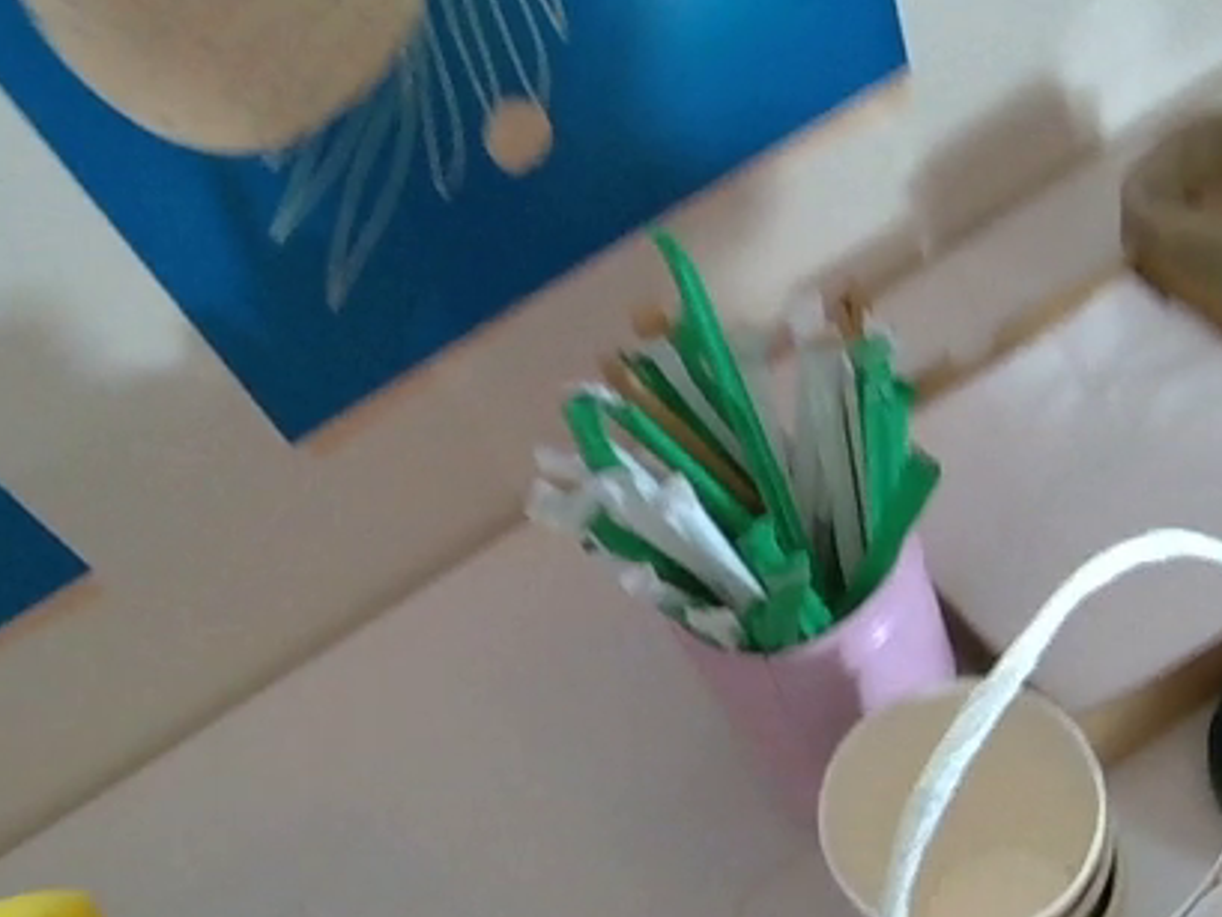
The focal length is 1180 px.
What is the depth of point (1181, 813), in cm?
48.9
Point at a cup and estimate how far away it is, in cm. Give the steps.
Pixel: (790, 700)
Edges: (740, 728), (947, 642)
Span in pixels = sqrt((947 - 740)^2 + (728 - 642)^2) = 224 px
Real span: about 9.0 cm
Depth = focal length * real span / span in pixels = 1180 * 9.0 / 224 = 47.4 cm
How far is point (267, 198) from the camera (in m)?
0.561
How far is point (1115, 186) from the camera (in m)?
0.755
